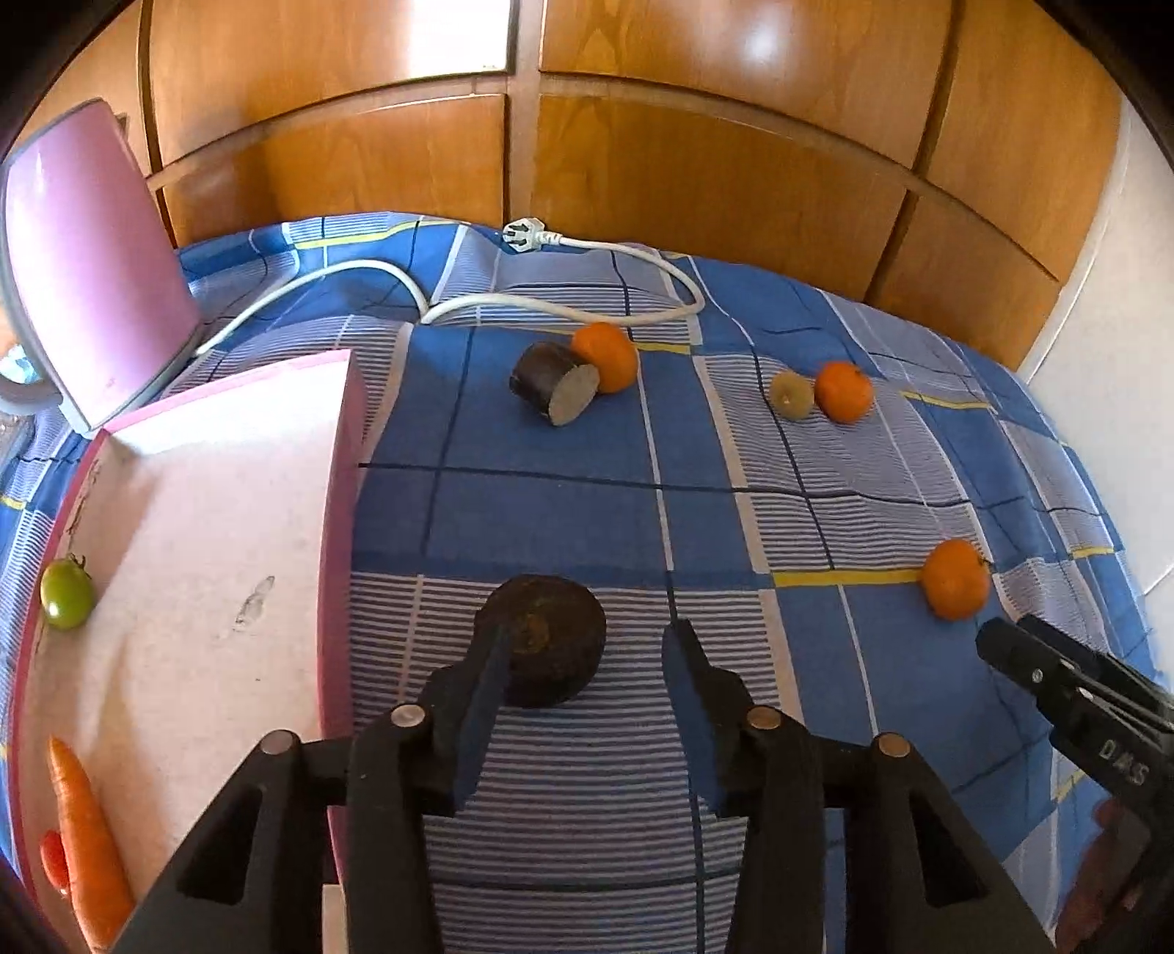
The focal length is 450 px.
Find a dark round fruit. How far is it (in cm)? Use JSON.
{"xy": [552, 617], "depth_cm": 12.9}
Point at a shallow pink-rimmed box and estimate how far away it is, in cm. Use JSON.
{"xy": [210, 508], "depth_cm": 15.4}
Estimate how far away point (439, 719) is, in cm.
7.4
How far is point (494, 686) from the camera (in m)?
0.096
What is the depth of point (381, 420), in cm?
19.9
